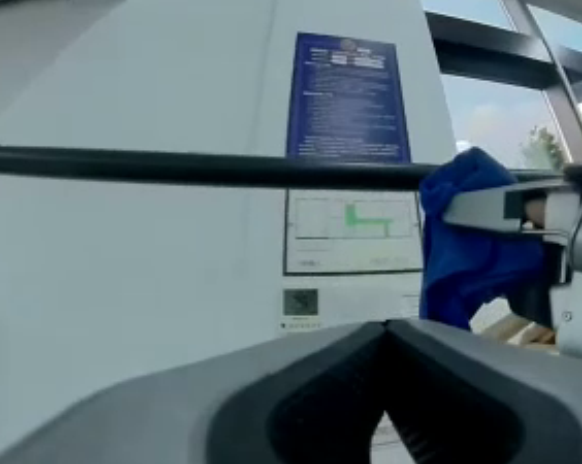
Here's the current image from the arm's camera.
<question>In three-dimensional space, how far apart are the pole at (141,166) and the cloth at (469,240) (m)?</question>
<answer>0.248 m</answer>
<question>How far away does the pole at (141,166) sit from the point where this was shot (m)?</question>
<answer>0.234 m</answer>
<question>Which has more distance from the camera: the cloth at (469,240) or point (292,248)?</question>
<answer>point (292,248)</answer>
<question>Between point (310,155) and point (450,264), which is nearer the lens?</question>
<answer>point (450,264)</answer>
